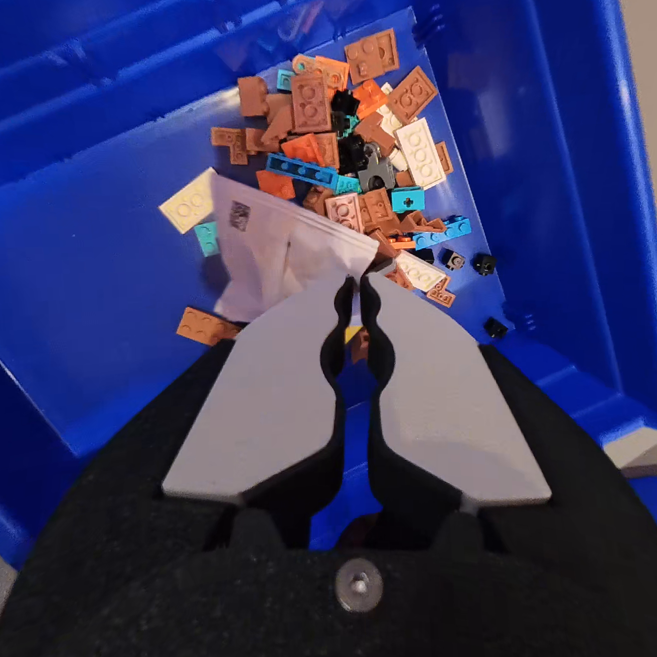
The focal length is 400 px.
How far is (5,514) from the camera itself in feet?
0.628

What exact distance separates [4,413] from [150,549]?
198mm

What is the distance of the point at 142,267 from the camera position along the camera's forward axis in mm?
211

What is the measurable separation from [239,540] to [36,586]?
2.5 centimetres

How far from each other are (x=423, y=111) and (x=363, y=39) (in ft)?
0.143

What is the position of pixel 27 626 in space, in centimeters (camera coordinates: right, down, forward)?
(-3.6, 3.5, 5.5)

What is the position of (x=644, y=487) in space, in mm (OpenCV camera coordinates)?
(310, 152, 381)

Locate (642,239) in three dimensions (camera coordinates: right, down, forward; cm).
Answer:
(10.7, -3.1, 12.7)

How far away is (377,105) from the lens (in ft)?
0.600

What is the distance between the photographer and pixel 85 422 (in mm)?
235

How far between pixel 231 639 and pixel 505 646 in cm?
3.1

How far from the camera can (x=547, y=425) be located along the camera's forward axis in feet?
0.247

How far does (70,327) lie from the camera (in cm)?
21.8

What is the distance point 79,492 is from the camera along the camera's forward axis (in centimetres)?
6.9

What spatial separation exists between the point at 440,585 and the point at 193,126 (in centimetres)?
20.4

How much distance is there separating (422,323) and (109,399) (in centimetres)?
19.6

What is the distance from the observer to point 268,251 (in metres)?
0.171

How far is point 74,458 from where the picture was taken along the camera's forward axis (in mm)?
238
